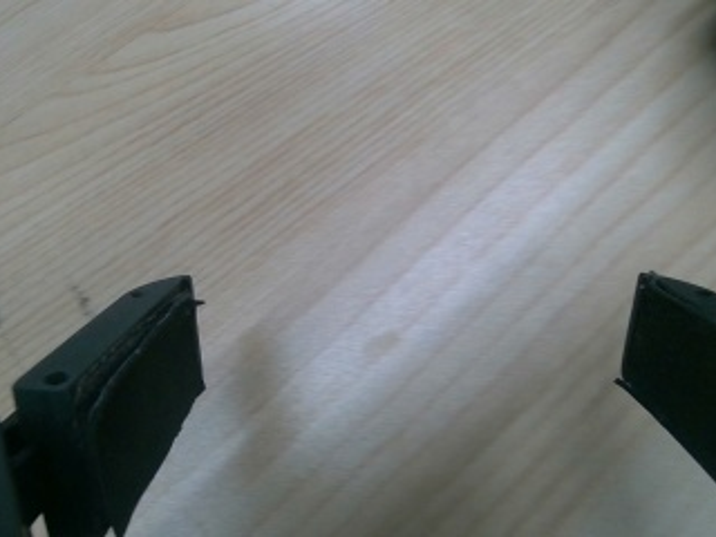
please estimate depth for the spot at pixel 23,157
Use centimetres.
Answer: 14.4 cm, roughly.
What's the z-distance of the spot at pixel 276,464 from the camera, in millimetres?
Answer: Approximately 112 mm.
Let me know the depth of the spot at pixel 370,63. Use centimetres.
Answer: Maybe 14.6 cm.
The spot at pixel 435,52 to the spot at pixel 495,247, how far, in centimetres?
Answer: Roughly 6.4 cm.
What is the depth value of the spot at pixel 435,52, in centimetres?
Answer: 14.5 cm or so.
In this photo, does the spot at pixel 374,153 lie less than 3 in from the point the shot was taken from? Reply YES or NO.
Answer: NO
